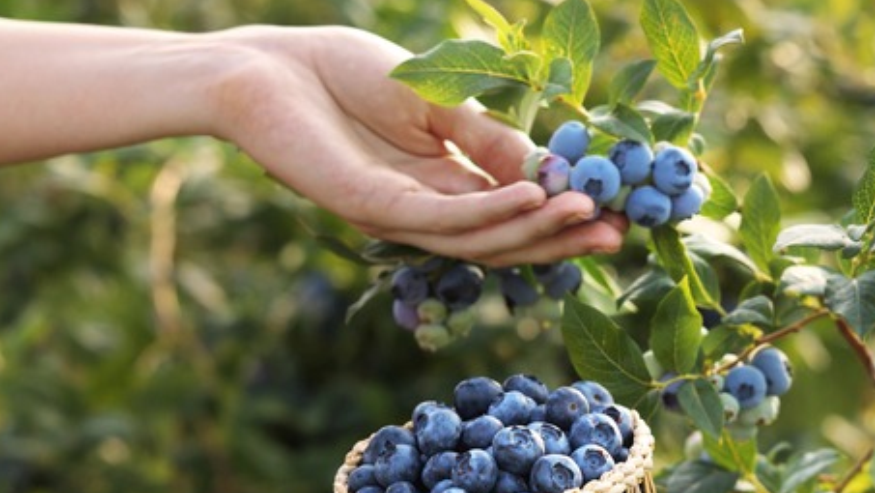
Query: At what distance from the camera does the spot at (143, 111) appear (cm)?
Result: 108.0 cm
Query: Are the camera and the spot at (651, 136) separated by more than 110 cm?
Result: no
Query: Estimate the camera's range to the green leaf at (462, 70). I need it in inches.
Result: 35.6 in
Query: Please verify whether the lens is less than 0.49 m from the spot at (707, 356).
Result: no
